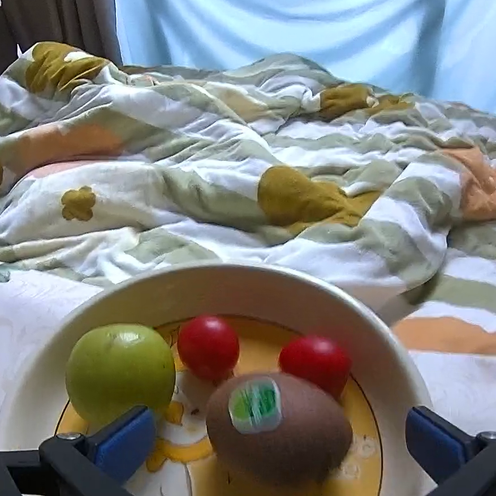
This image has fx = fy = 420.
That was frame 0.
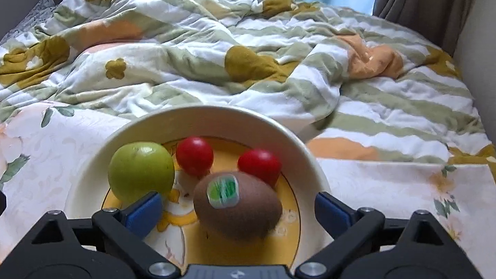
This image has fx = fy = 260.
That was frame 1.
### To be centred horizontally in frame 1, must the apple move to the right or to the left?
Right.

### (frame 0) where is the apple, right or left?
Left.

